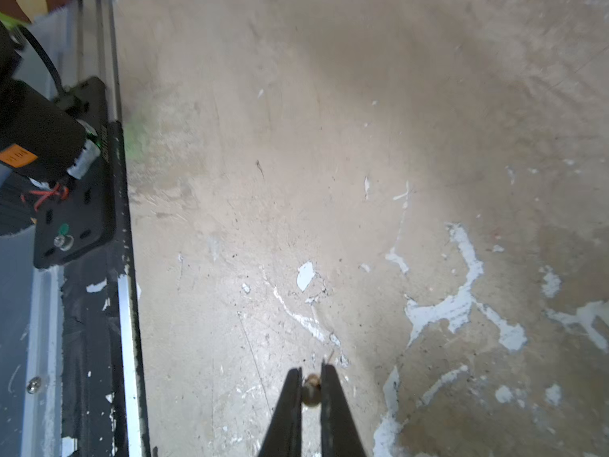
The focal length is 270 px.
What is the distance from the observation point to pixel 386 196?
7.22 inches

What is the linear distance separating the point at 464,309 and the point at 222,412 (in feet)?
0.502

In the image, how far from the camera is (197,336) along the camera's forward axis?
184mm

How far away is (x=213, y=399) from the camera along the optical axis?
0.549 ft

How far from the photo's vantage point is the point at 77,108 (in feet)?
0.935

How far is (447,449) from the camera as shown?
132mm

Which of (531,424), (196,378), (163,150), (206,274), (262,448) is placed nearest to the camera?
(262,448)

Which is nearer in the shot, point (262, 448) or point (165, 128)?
point (262, 448)

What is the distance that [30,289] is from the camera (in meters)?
0.228

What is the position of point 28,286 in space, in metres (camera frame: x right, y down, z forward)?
(-0.234, 0.045, 0.230)

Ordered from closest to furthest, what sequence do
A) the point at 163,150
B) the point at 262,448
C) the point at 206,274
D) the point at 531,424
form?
the point at 262,448 < the point at 531,424 < the point at 206,274 < the point at 163,150

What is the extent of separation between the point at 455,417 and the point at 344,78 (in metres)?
0.231

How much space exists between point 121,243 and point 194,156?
0.091 m

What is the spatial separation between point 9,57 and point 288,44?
0.693 feet

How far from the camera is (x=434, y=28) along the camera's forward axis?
22.2cm

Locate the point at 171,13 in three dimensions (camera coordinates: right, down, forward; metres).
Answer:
(-0.161, -0.243, 0.329)

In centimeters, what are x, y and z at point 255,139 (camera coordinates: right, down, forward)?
(-4.1, -7.1, 22.9)

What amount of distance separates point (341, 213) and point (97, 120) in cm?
26.8

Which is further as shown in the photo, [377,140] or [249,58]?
[249,58]

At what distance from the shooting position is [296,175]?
207mm

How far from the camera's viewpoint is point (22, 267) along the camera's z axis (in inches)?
9.37

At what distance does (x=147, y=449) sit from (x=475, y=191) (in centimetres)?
25.5

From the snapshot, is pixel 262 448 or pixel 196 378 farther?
pixel 196 378
